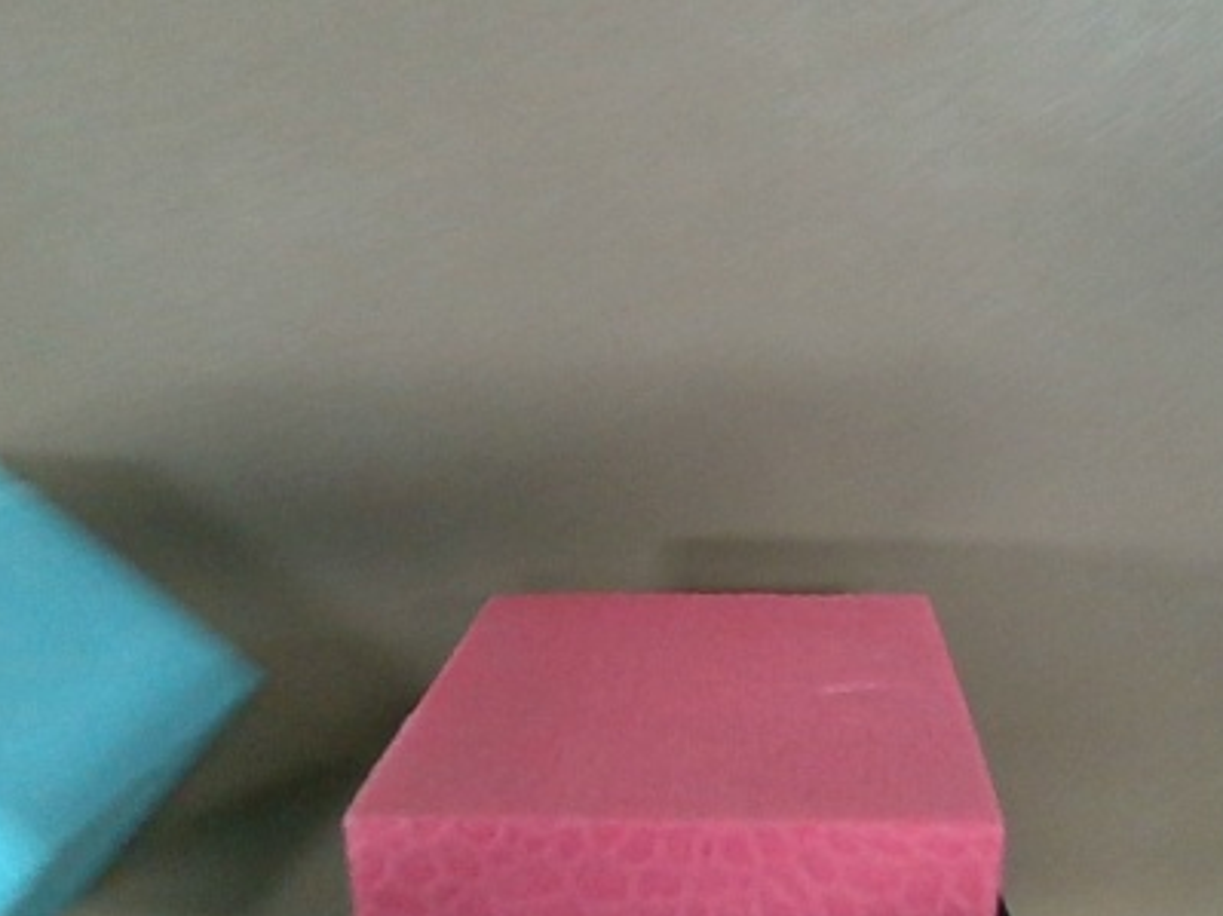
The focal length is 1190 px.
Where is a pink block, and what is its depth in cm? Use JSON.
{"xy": [681, 834], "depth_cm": 11.2}
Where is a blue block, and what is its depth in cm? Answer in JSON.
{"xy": [7, 693], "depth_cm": 16.3}
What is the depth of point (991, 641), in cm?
19.6
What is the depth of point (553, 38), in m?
0.182
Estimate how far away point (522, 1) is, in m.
0.181
